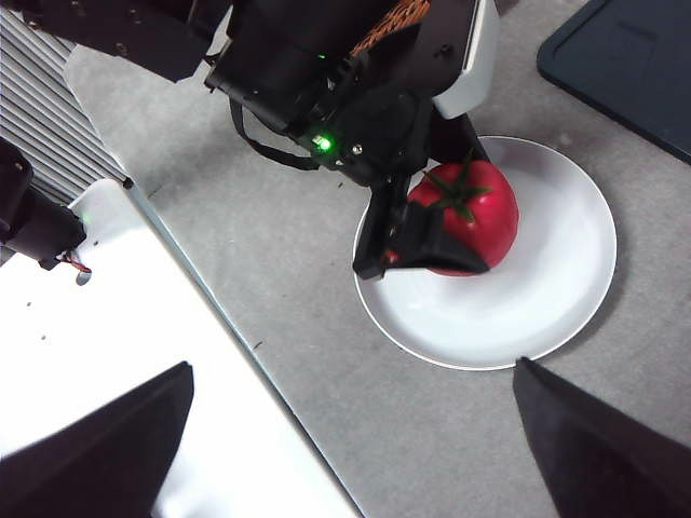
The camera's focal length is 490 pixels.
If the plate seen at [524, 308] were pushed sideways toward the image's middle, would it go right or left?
left
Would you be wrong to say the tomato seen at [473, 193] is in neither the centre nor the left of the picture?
no
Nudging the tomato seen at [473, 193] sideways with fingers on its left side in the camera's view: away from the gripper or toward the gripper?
away from the gripper
